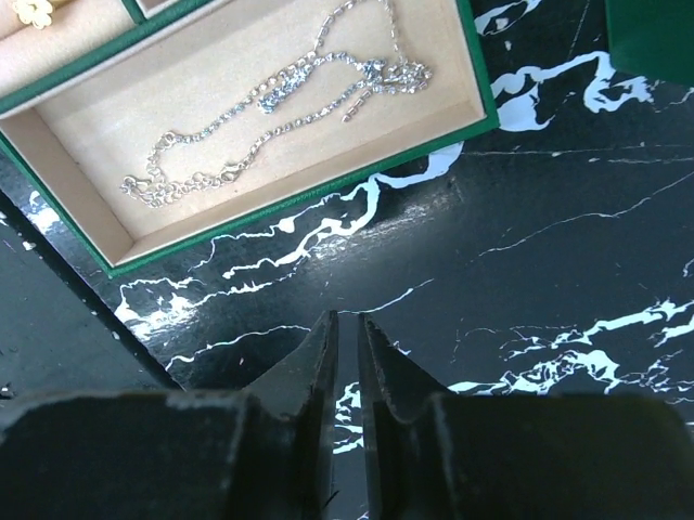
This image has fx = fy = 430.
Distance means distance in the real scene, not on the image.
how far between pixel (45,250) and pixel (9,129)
About 0.07 m.
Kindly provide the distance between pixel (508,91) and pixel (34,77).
About 0.16 m.
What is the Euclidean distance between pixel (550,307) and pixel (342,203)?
About 0.11 m.
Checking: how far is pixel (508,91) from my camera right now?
About 0.15 m.
